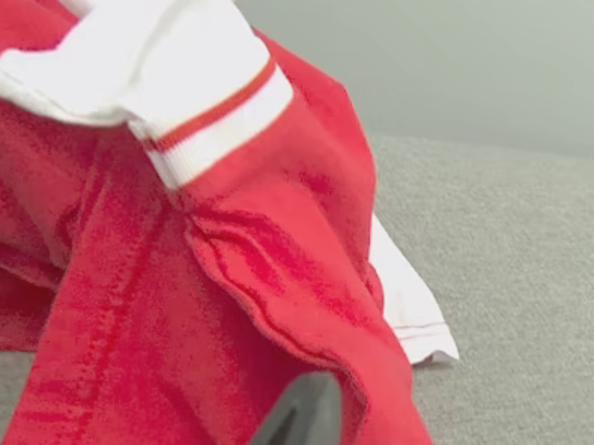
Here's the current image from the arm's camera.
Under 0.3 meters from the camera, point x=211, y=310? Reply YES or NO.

YES

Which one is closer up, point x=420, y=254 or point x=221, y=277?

point x=221, y=277

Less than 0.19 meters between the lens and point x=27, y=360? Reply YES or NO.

NO

